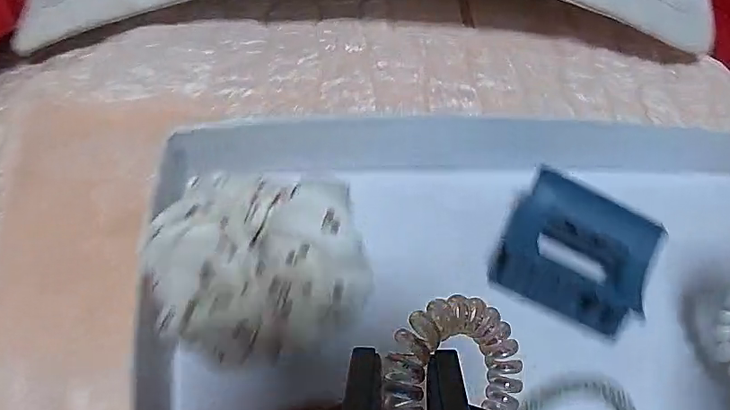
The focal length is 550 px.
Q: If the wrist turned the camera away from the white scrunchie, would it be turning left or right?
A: right
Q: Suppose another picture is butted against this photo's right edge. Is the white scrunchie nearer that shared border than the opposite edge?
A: no
